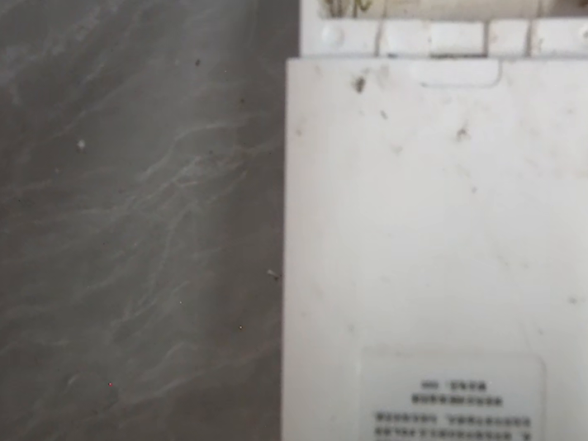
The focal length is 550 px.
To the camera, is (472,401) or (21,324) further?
(21,324)

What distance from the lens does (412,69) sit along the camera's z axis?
8.1 cm

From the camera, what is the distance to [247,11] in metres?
0.133

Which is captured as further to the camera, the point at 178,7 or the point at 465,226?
the point at 178,7

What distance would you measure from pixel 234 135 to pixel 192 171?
0.013m

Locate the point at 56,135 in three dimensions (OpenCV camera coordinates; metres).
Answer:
(-0.052, -0.019, 0.150)

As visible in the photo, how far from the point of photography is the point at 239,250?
0.138 meters

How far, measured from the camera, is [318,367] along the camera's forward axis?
0.090 m

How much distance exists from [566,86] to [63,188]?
0.119m

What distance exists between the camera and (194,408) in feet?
0.476

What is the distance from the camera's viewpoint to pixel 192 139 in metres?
0.140

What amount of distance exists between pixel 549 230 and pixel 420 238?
0.019 metres

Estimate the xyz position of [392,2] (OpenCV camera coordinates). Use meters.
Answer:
(0.016, -0.034, 0.090)

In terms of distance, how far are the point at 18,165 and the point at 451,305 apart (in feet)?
0.372

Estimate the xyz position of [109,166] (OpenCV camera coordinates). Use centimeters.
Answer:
(-4.0, -1.2, 14.6)

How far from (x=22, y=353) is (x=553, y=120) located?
135 mm

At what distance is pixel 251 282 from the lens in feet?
0.454

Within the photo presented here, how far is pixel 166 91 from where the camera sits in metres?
0.140

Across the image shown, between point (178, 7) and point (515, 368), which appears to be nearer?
point (515, 368)

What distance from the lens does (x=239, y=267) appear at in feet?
0.455

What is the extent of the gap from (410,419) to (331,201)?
33mm
